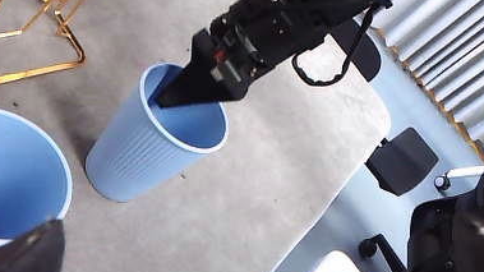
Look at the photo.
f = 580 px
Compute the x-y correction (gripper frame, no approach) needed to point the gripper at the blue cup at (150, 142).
left by 79 millimetres and down by 90 millimetres
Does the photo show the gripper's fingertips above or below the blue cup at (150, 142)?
below
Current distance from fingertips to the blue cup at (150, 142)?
293 millimetres
